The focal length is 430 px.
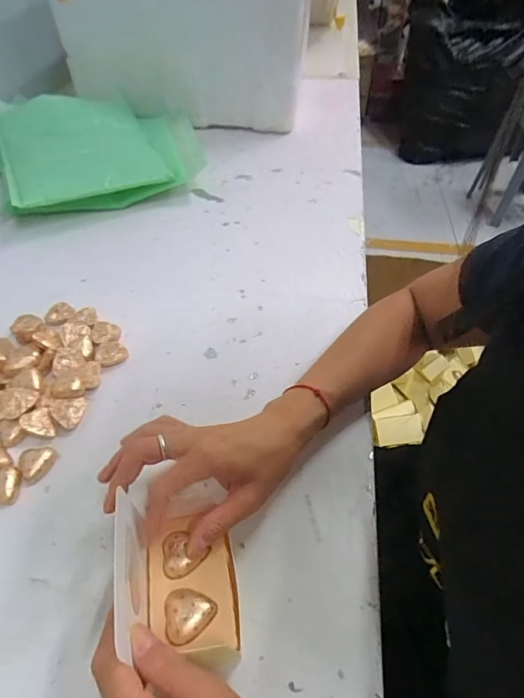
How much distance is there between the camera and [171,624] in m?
0.284

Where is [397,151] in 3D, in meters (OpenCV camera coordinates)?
(0.776, -1.134, 2.473)

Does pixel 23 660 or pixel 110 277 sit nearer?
pixel 23 660

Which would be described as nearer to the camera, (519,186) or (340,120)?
(340,120)

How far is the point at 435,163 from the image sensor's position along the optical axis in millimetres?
2474

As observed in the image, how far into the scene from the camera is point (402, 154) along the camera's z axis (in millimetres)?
2482

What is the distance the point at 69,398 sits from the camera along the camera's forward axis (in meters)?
0.431

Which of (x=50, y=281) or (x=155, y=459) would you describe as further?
(x=50, y=281)

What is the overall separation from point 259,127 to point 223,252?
0.417 m

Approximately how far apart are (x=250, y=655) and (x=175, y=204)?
60.5 cm

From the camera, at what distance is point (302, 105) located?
3.119 feet

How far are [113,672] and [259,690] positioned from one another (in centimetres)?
11.6

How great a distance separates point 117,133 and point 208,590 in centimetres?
71.3

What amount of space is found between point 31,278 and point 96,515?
0.345 metres

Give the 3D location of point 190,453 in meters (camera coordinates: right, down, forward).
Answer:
(-0.050, 0.074, 0.306)

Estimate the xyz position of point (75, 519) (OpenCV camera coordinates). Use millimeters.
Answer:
(-158, 145, 366)

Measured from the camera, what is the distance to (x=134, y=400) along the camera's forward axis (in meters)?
0.440

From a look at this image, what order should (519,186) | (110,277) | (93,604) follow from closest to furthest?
(93,604) < (110,277) < (519,186)

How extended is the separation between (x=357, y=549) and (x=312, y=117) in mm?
875

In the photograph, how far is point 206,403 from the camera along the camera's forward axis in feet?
1.448

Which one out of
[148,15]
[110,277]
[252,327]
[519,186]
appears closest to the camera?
[252,327]

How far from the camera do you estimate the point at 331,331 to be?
0.508m

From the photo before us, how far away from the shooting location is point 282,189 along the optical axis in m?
0.736
